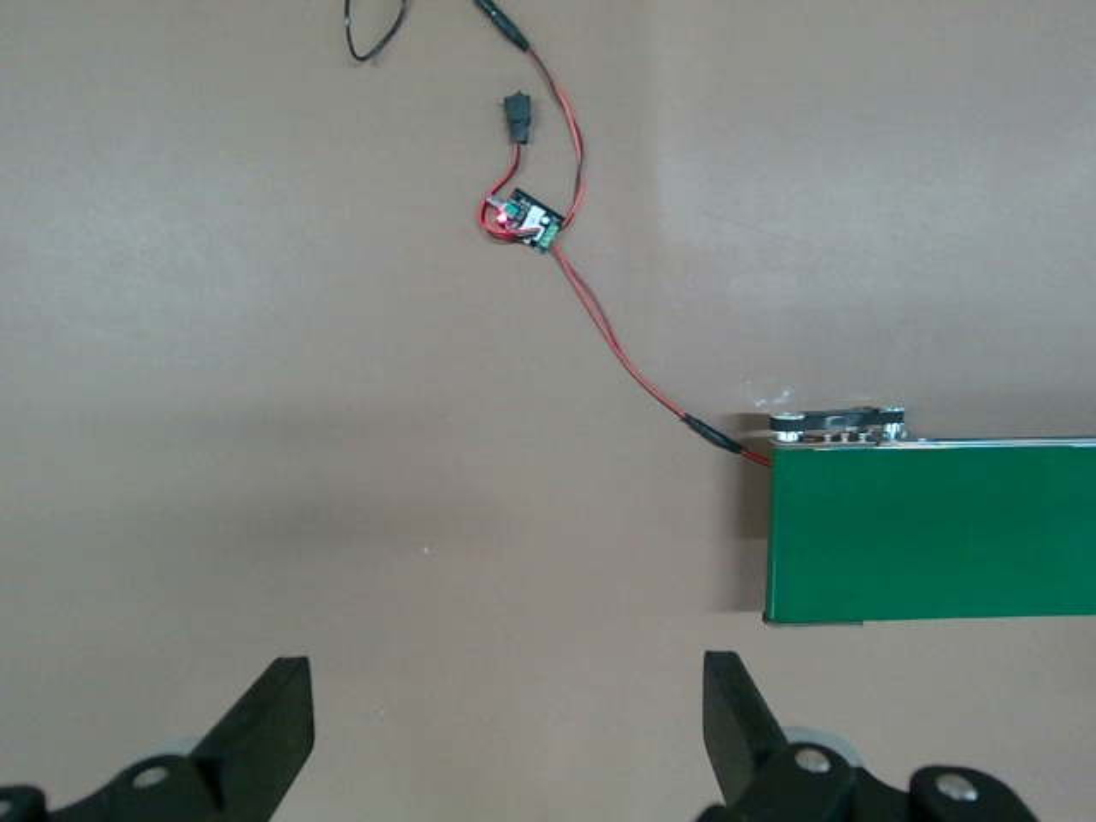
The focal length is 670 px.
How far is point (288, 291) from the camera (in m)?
0.575
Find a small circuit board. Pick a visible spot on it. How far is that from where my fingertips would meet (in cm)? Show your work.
Where the fingertips would meet: pixel (511, 669), depth ≈ 16.4 cm
Small circuit board: pixel (526, 214), depth ≈ 55.6 cm
Ahead = object depth - fingertip depth = 55.6 - 16.4 = 39.2 cm
Right of the fingertips ≈ -1.2 cm
Down from the fingertips ≈ -23.3 cm
Total distance = sqrt(ahead^2 + right^2 + down^2) = sqrt(39.2^2 + (-1.2)^2 + (-23.3)^2) = 45.6 cm
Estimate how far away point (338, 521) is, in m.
0.609
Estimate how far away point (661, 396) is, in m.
0.593
